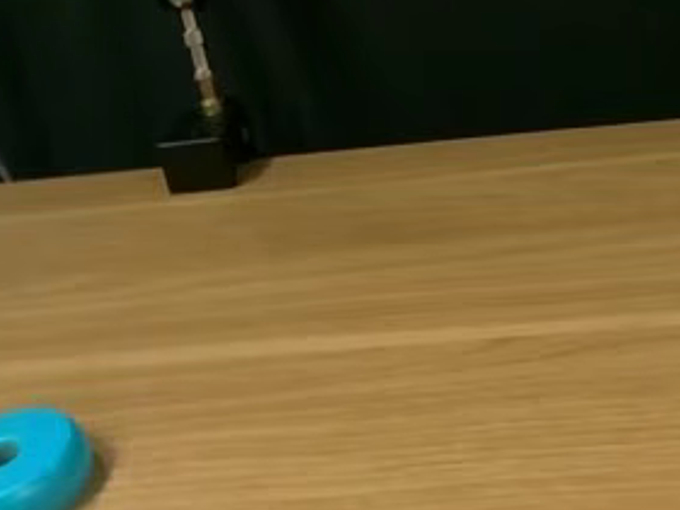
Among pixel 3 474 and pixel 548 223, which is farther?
pixel 548 223

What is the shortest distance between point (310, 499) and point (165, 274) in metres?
0.22

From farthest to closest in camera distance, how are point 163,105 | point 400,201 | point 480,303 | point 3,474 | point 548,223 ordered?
point 163,105
point 400,201
point 548,223
point 480,303
point 3,474

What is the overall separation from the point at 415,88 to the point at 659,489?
0.48 meters

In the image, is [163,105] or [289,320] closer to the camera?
[289,320]

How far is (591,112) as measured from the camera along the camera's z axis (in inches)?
28.16

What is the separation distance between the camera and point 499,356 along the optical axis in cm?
39.8

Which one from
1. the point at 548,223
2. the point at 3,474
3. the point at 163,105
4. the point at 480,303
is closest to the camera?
the point at 3,474

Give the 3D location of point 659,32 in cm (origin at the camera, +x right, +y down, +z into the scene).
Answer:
(23.5, -16.4, 67.5)

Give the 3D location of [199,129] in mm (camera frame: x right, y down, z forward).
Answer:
(-89, -81, 628)

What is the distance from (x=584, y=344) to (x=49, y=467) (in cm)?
21.9

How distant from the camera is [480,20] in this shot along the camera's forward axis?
705 mm

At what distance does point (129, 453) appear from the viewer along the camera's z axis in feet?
1.28

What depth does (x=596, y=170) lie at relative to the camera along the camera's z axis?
0.54 meters

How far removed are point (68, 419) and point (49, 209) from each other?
282 mm

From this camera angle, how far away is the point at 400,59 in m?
0.73

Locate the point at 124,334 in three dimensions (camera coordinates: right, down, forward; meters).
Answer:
(-0.105, 0.040, 0.477)

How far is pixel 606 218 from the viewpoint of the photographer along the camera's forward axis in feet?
1.60

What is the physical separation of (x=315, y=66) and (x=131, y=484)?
45.3 cm

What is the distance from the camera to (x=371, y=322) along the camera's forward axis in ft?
1.45

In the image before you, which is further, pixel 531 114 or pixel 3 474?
pixel 531 114

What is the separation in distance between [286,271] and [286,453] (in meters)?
0.15

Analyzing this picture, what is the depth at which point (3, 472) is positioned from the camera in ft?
1.19
